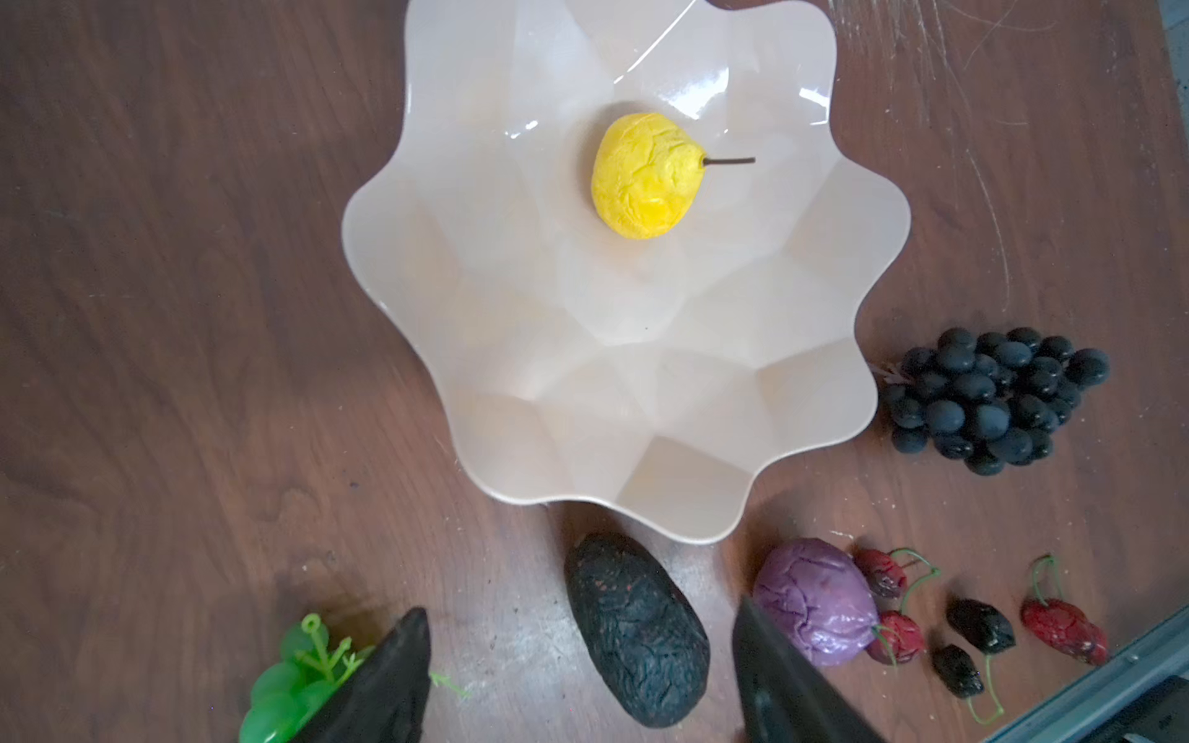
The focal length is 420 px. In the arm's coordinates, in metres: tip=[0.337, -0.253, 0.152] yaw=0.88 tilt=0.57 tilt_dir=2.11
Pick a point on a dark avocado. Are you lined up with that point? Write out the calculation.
Dark avocado: pixel (641, 630)
Where the gripper would land: (526, 501)
Gap right in the image ≈ 0.047 m
Gap up in the image ≈ -0.046 m
Image right, in the arm's axes = (cos(yaw), sin(yaw)) = (cos(0.88), sin(0.88)) = (0.637, 0.771)
Image up, in the arm's axes = (-sin(yaw), cos(yaw)) = (-0.771, 0.637)
Move = gap right × image right + gap up × image up = 0.047 × (0.637, 0.771) + (-0.046) × (-0.771, 0.637) = (0.065, 0.007) m
New position = tip + move = (0.337, -0.253) + (0.065, 0.007) = (0.402, -0.246) m
Distance to move = √(0.065² + 0.007²) = 0.065 m
Lined up (within 0.02 m)? 0.065 ≥ 0.02, so no
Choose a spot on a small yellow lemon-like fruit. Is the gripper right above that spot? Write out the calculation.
Small yellow lemon-like fruit: pixel (650, 168)
Where the gripper would land: (526, 501)
Gap right in the image ≈ 0.051 m
Gap up in the image ≈ 0.150 m
Image right, in the arm's axes = (cos(yaw), sin(yaw)) = (cos(0.88), sin(0.88)) = (0.637, 0.771)
Image up, in the arm's axes = (-sin(yaw), cos(yaw)) = (-0.771, 0.637)
Move = gap right × image right + gap up × image up = 0.051 × (0.637, 0.771) + 0.150 × (-0.771, 0.637) = (-0.083, 0.135) m
New position = tip + move = (0.337, -0.253) + (-0.083, 0.135) = (0.254, -0.118) m
Distance to move = √((-0.083)² + 0.135²) = 0.158 m
Lined up (within 0.02 m)? 0.158 ≥ 0.02, so no
